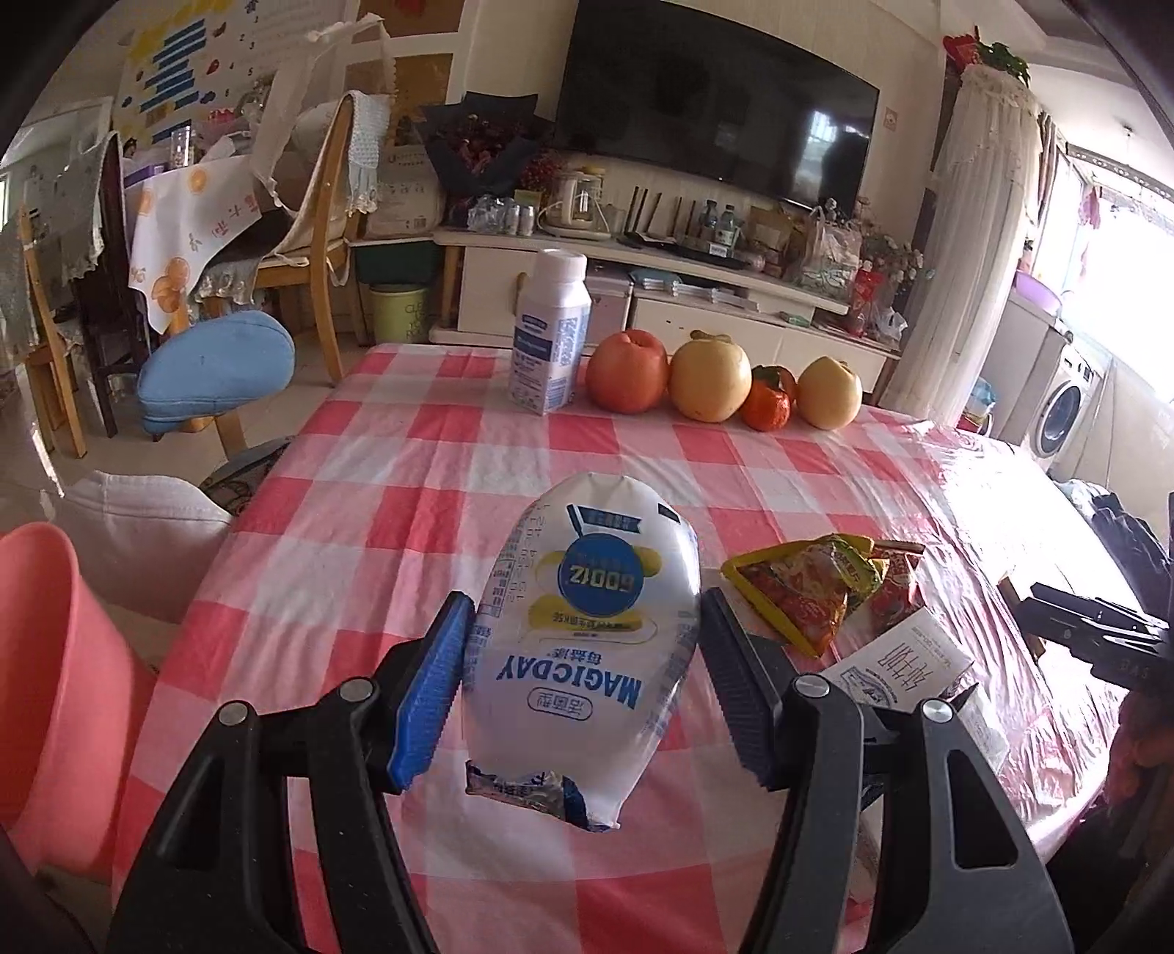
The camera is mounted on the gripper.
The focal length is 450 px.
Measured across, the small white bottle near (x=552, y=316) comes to 58 mm.
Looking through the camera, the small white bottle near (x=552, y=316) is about 329 mm away.
